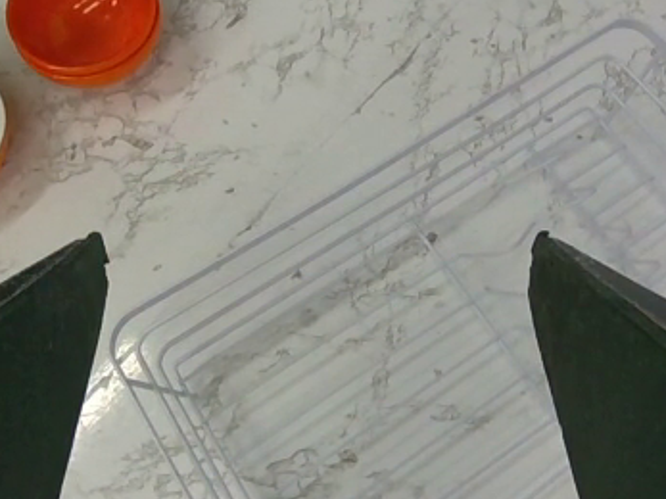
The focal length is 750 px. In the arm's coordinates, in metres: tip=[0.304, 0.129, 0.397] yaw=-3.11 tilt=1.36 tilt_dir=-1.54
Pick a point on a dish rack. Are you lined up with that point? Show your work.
Dish rack: pixel (338, 384)
Spot straight below the gripper: (311, 469)
Offset right in the picture ≈ 0.019 m
Offset up in the picture ≈ 0.053 m
Picture right, in the arm's axes = (cos(yaw), sin(yaw)) = (cos(-3.11), sin(-3.11)) = (-1.000, -0.032)
Picture up, in the arm's axes = (-sin(yaw), cos(yaw)) = (0.032, -1.000)
Move = offset right · picture right + offset up · picture up = 0.019 · (-1.000, -0.032) + 0.053 · (0.032, -1.000) = (-0.017, -0.054) m
New position = tip + move = (0.304, 0.129) + (-0.017, -0.054) = (0.287, 0.075) m
Distance to move = √((-0.017)² + (-0.054)²) = 0.057 m
Lined up (within 0.02 m)? 0.057 ≥ 0.02, so no
